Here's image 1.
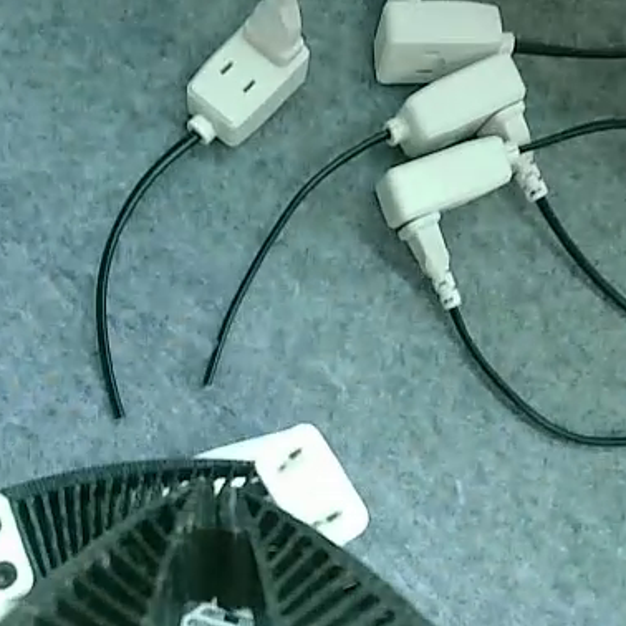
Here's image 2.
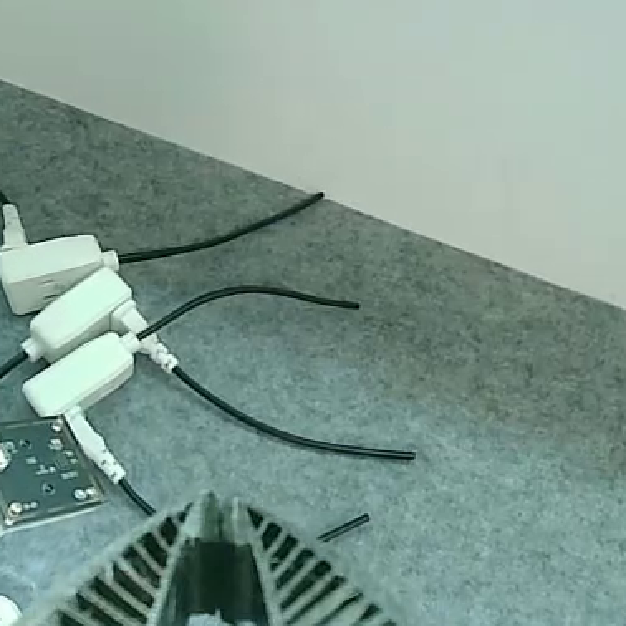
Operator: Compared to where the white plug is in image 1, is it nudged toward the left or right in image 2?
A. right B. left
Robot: B
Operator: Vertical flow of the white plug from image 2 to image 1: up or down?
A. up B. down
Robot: A
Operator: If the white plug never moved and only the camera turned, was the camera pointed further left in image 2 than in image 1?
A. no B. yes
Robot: A
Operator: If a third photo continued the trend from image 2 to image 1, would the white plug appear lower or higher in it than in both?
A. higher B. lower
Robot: A
